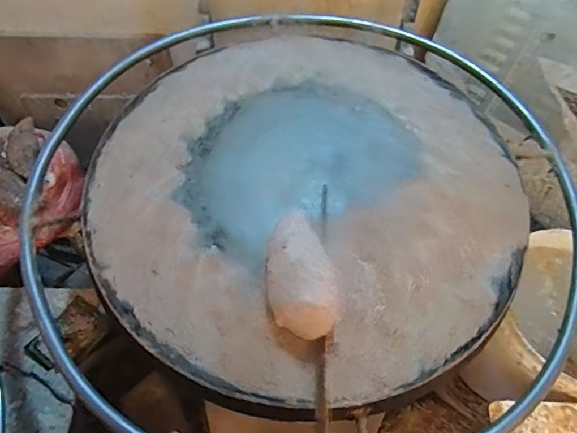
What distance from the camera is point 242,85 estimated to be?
73.9 centimetres

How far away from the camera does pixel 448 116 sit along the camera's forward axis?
707mm

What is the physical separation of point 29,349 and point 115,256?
11.40 inches

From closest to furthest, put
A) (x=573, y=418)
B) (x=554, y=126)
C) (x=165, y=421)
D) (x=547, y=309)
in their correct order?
(x=573, y=418) < (x=547, y=309) < (x=554, y=126) < (x=165, y=421)

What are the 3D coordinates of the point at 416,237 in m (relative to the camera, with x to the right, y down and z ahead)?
(0.176, 0.029, 0.599)

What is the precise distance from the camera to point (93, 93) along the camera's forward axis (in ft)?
2.49

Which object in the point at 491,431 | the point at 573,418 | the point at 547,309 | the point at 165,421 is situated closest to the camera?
the point at 491,431

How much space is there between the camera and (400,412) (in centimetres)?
106.7

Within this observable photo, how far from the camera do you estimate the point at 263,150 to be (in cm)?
67.3

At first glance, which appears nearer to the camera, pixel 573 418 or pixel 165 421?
pixel 573 418

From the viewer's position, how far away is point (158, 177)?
25.61 inches

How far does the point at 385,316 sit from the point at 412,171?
230 millimetres

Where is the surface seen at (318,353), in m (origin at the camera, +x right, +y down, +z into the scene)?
(0.034, 0.156, 0.495)

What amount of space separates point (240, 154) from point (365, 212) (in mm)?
208

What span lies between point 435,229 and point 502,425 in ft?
0.82

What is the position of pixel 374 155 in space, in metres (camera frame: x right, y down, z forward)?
(0.133, -0.095, 0.678)

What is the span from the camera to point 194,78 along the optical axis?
746 mm

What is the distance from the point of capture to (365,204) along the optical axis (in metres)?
0.63

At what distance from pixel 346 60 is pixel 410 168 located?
0.809ft

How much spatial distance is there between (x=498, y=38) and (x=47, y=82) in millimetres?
1078

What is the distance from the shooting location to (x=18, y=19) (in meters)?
1.05

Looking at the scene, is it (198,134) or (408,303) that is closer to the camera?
(408,303)

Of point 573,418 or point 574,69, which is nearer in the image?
point 573,418
